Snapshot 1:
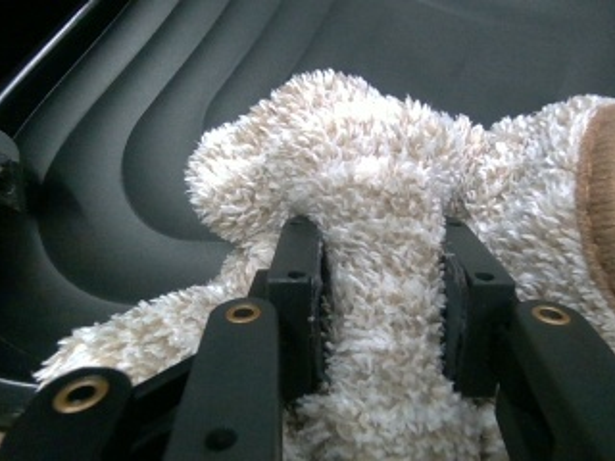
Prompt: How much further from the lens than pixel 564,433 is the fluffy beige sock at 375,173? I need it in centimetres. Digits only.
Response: 4.7

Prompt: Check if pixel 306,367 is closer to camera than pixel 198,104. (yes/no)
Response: Yes

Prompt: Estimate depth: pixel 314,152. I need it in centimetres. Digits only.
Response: 10.5

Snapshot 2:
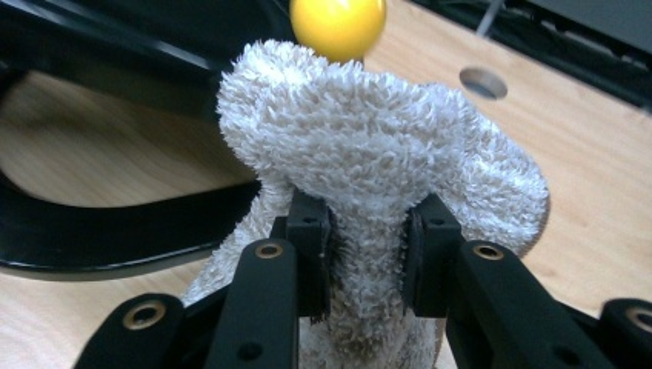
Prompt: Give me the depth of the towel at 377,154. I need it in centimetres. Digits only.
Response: 8.4

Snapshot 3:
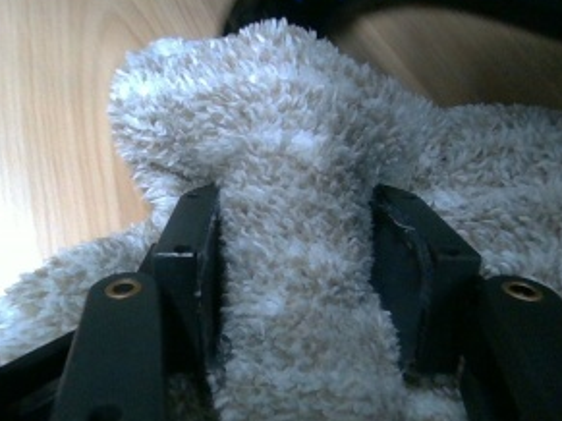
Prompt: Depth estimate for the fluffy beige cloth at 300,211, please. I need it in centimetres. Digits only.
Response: 8.8

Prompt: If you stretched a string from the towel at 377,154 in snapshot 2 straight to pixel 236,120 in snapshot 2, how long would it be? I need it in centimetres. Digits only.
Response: 4.1

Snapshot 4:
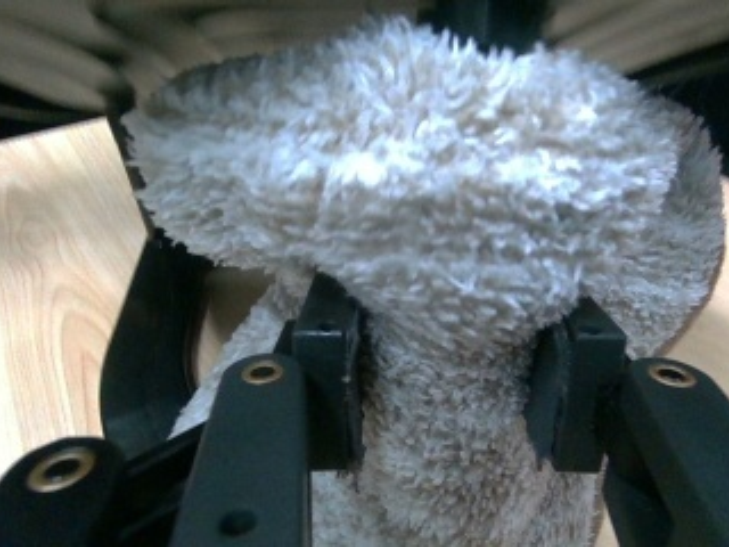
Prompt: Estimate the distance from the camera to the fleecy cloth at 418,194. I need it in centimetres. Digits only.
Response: 7.7

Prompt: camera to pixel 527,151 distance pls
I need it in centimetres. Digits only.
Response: 7.8

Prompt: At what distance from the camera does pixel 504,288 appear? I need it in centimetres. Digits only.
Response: 8.0

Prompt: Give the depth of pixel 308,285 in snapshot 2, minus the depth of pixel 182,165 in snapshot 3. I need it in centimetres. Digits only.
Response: -2.4

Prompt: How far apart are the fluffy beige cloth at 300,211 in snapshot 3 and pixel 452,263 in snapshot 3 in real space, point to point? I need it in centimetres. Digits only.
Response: 3.0

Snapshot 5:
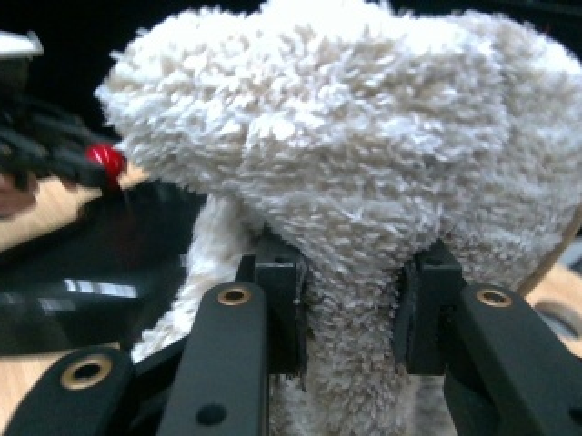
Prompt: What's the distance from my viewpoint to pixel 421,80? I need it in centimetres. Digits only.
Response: 7.5

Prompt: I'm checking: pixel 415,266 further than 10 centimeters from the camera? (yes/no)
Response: No

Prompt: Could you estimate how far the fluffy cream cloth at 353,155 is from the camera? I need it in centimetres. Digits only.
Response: 7.7

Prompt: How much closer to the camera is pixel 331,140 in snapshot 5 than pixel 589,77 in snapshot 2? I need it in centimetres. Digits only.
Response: 144.0

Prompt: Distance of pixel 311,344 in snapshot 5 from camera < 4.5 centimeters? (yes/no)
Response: No

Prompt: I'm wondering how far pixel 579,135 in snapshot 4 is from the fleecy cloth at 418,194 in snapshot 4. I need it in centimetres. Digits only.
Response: 2.8

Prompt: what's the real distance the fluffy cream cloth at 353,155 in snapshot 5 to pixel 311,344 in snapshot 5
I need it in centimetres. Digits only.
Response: 4.6

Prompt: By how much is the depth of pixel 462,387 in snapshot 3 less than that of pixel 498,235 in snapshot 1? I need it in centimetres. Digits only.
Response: 3.8

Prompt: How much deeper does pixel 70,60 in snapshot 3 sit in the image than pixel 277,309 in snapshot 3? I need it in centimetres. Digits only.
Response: 6.0

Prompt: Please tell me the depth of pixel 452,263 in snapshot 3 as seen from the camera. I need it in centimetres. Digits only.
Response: 7.3

